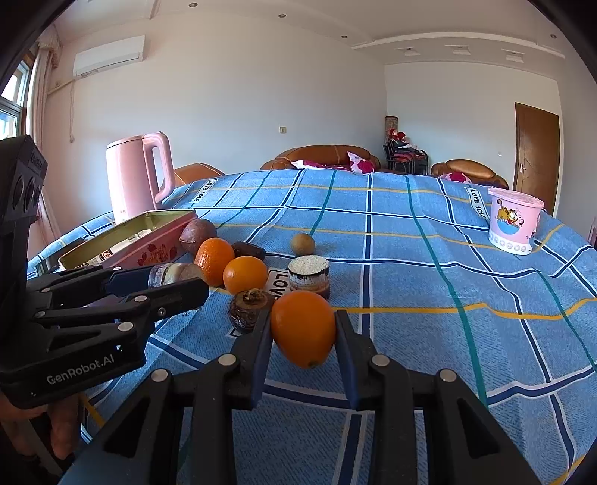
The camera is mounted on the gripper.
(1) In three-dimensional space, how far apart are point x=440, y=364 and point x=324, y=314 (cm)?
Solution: 8.5 cm.
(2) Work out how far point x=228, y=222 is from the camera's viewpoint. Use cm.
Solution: 37.5 cm.
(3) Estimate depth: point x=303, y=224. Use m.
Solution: 0.341 m.
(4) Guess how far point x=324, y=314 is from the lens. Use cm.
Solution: 10.5 cm.
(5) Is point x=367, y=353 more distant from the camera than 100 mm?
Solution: No.
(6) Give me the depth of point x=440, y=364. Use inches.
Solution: 4.4 in.
